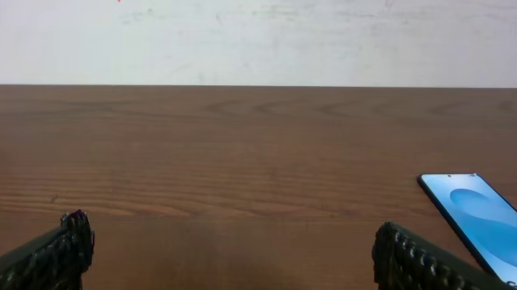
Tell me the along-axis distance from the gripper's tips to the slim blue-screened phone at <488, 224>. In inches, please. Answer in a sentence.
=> Measured along the approach axis, the fingertips are short of the slim blue-screened phone at <488, 224> by 6.2 inches.
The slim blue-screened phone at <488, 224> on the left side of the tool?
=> No.
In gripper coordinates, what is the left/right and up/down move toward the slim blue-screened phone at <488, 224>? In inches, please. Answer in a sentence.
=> The in-plane displacement from the gripper axis to the slim blue-screened phone at <488, 224> amounts to 10.1 inches to the right and 5.5 inches down.
